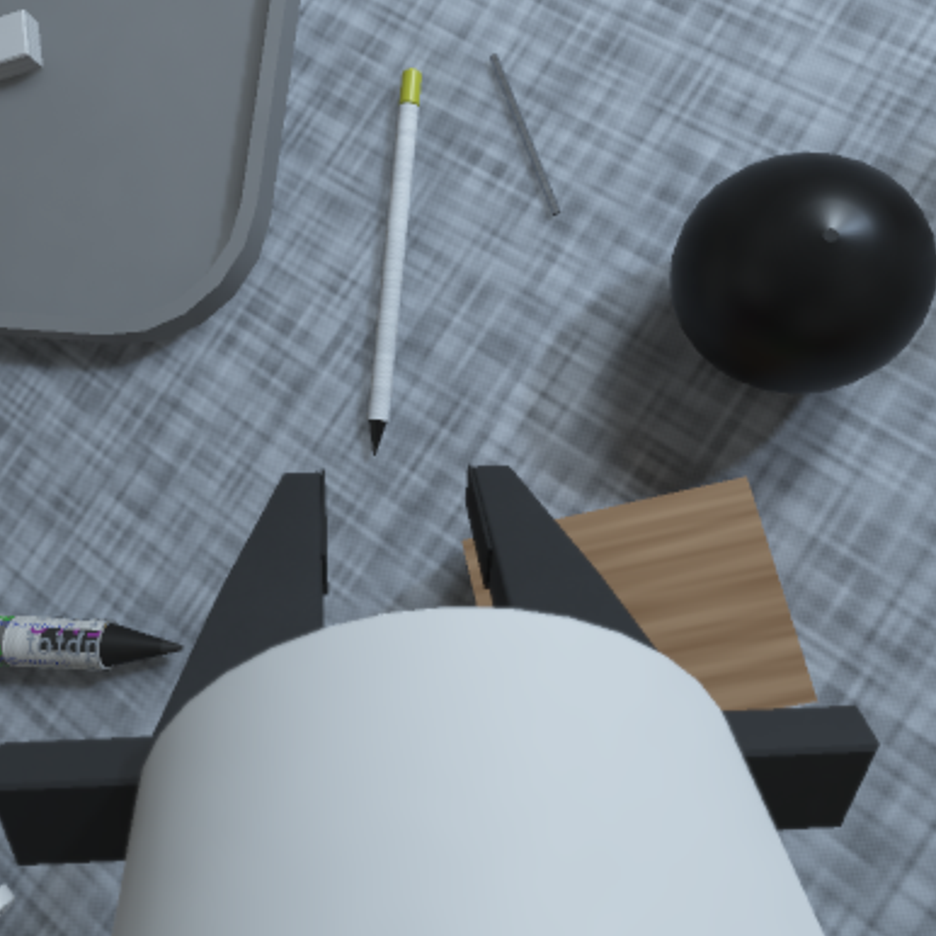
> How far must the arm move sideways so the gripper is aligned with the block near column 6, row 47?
13.4 centimetres left.
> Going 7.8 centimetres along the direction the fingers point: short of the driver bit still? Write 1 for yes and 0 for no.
1
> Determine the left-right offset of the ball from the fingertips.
10.6 centimetres right.
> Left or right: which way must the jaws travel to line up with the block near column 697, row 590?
Right.
